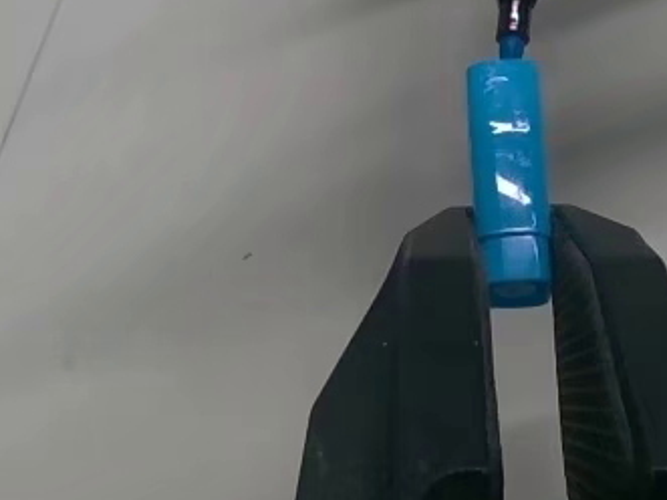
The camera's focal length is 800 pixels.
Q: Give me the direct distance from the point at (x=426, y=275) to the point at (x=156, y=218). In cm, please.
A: 15.7
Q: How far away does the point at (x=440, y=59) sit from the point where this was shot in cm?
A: 19.8
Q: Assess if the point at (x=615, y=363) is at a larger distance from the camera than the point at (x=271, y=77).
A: no
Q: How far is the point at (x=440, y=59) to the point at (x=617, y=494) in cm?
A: 15.1
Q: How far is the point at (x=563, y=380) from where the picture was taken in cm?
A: 8.2
